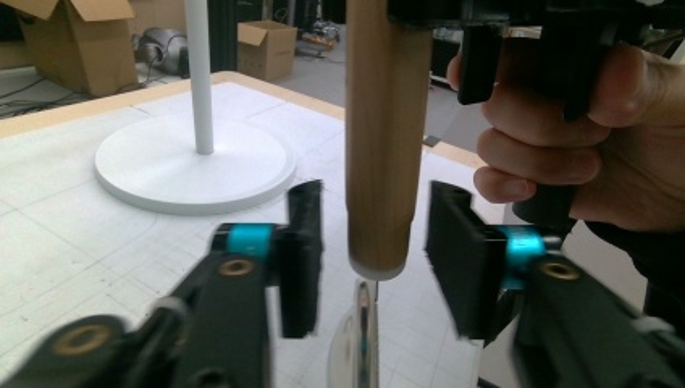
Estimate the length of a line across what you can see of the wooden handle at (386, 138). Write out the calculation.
Physical size ~ 6.2 cm
Edge pixels: (383, 279), (389, 23)
Size in the image = sqrt((389 - 383)**2 + (279 - 23)**2) = 256 px
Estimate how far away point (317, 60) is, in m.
3.532
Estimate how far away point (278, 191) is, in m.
0.367
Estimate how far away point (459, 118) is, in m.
2.798
